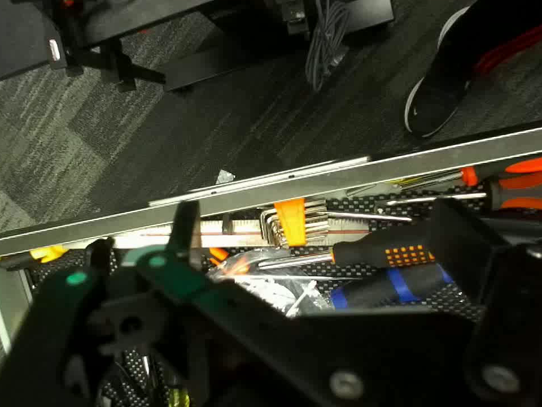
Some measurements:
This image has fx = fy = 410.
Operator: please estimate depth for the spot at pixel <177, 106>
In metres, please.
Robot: 1.111 metres.
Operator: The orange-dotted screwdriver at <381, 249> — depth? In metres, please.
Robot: 0.399 metres.
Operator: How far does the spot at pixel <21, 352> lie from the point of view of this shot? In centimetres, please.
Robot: 7.7 centimetres.
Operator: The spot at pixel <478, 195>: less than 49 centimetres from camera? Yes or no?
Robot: Yes.
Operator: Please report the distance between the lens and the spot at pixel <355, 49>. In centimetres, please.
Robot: 99.5 centimetres.
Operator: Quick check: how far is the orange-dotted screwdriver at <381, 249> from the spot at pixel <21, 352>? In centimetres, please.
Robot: 35.6 centimetres.
